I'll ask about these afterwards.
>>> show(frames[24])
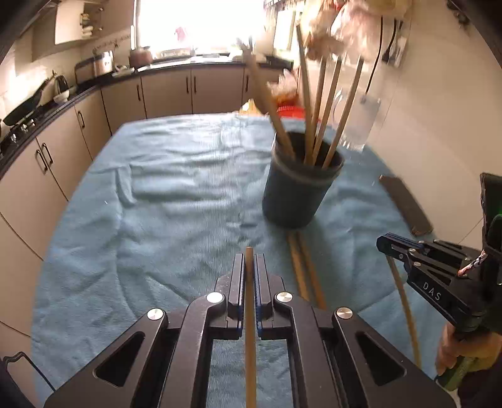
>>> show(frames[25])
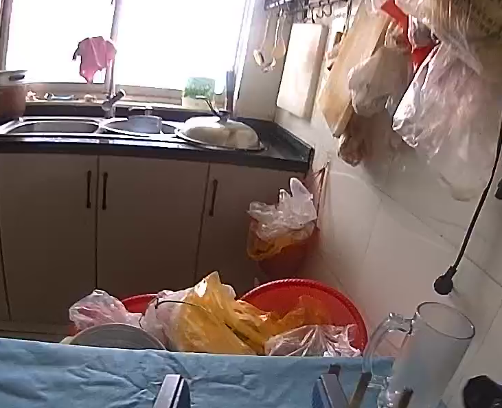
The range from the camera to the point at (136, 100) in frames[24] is 109.0 cm.
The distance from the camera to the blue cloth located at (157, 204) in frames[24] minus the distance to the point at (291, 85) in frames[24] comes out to -75.8 cm.
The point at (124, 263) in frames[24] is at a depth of 18.8 cm.
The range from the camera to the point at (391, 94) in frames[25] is 89.0 cm.
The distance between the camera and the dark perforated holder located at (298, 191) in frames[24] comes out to 20.0 cm.
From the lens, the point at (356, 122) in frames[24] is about 40.1 cm away.
